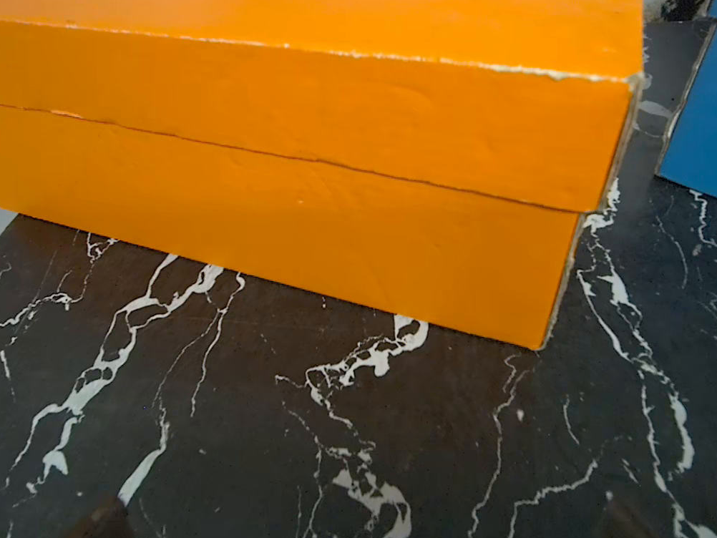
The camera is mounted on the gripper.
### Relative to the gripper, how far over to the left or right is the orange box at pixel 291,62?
Approximately 0.02m to the left.

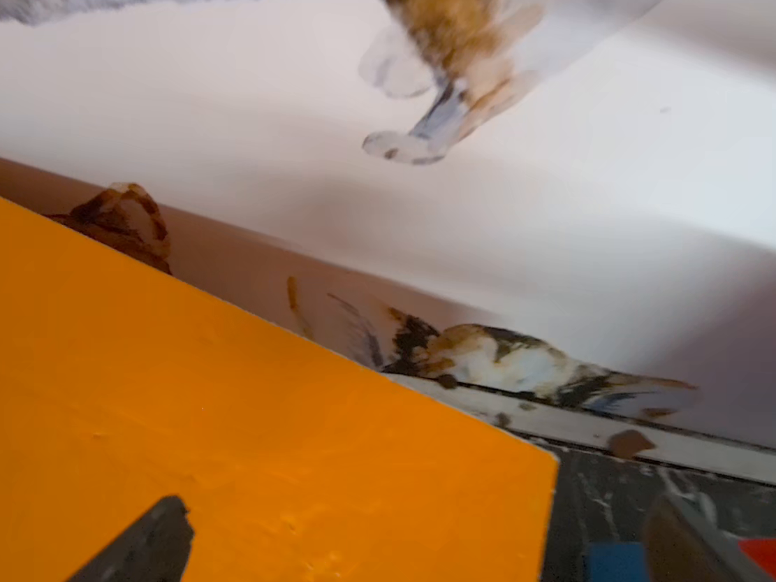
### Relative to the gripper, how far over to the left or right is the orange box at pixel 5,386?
Approximately 0.14m to the left.

